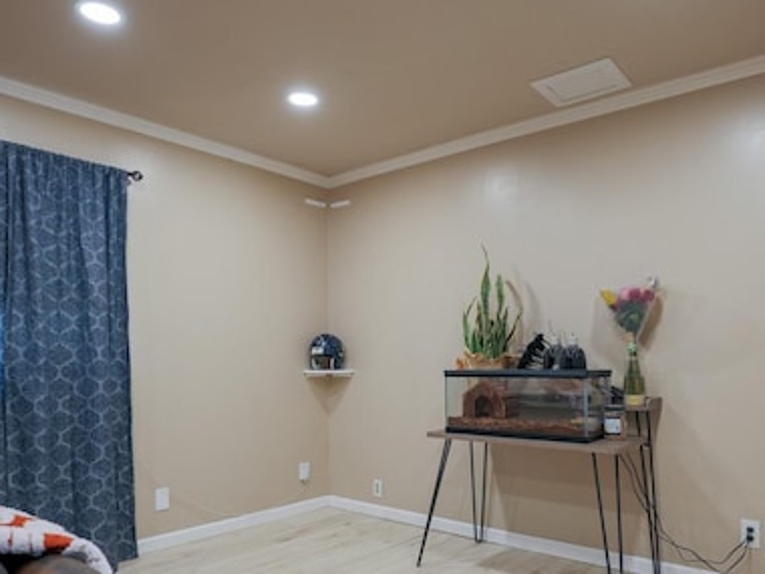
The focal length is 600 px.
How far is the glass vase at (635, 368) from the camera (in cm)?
275.2
